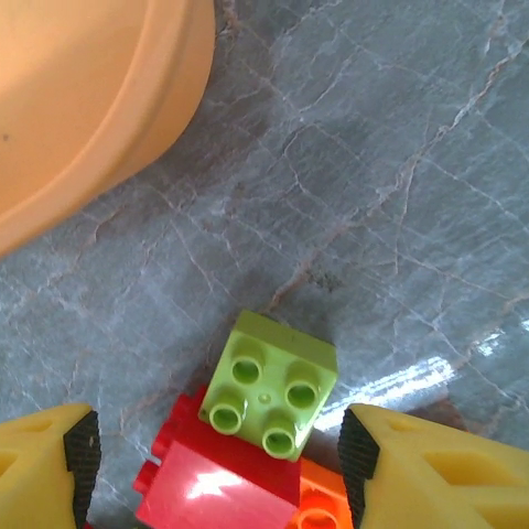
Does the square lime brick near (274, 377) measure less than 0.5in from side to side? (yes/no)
no
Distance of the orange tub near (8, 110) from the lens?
The depth is 13.5cm.
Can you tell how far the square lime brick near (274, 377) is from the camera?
12.0cm or so.
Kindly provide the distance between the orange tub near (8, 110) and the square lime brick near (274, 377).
I'd say 11.6cm.
